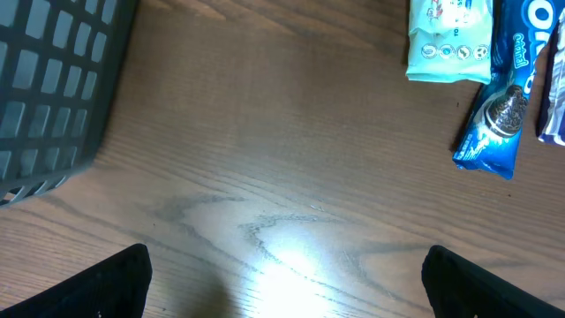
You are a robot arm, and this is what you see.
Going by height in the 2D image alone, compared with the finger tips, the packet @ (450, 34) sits higher.
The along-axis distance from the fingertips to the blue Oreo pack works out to 0.20 meters.
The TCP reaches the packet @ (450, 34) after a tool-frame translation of 0.15 meters to the right, 0.06 meters up and 0.21 meters forward.
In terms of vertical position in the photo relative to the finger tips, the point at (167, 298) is further down.
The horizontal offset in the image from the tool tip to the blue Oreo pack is 0.21 meters to the right.
